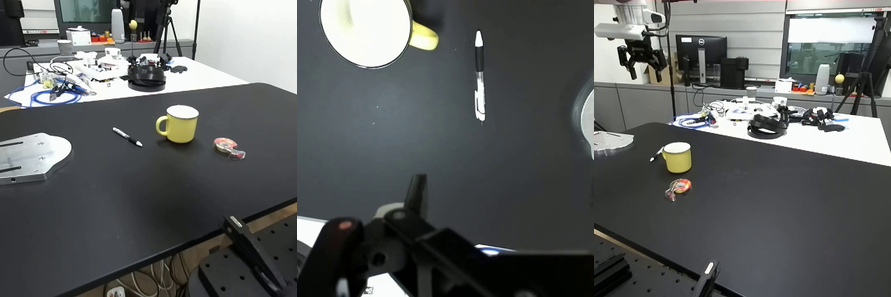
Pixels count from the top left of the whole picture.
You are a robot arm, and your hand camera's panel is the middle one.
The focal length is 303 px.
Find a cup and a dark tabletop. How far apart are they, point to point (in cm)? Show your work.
Cup: pixel (369, 33), depth ≈ 32.0 cm
Dark tabletop: pixel (332, 123), depth ≈ 46.4 cm
Offset in the image plane ≈ 12.7 cm
Depth offset = 46.4 - 32.0 = 14.4 cm
Straight-line distance = sqrt(offset in the image plane^2 + depth offset^2) = sqrt(12.7^2 + 14.4^2) = 19.2 cm
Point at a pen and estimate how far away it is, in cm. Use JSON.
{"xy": [479, 78], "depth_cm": 43.4}
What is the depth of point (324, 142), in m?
0.48
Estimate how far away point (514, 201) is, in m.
0.57
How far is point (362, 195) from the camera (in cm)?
53.8
